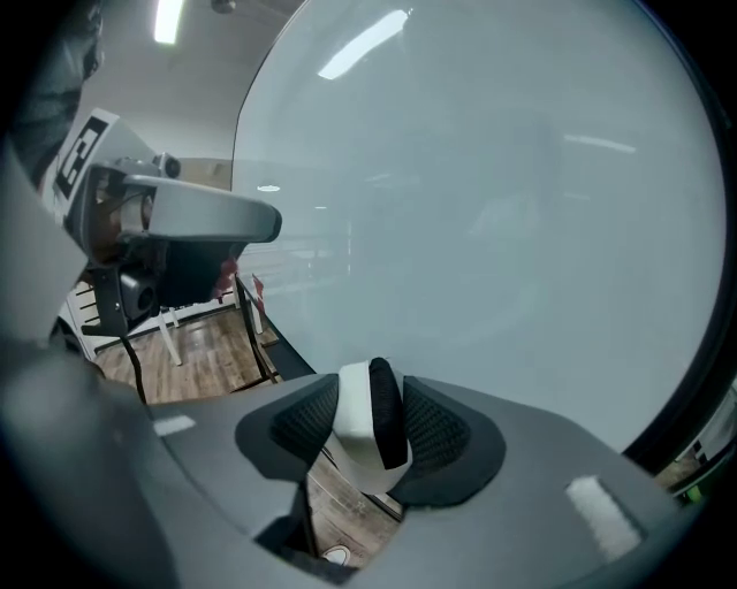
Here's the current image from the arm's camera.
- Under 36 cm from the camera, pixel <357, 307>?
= Yes
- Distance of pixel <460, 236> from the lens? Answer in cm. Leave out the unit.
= 8.4
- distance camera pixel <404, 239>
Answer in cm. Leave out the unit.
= 11.0
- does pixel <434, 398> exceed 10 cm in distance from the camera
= No
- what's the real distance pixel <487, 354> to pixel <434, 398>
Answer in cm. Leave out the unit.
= 4.2
